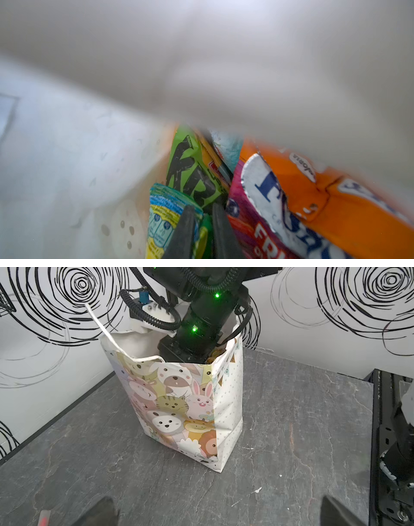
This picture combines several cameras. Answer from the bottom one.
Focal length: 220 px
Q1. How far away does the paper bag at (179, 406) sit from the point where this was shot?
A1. ~34.9cm

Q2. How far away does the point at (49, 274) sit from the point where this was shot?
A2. ~50.7cm

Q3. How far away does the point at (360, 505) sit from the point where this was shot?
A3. ~39.3cm

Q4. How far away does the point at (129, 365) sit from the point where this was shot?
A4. ~32.5cm

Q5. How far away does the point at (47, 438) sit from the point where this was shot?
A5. ~55.2cm

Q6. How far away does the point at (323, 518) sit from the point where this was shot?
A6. ~9.3cm

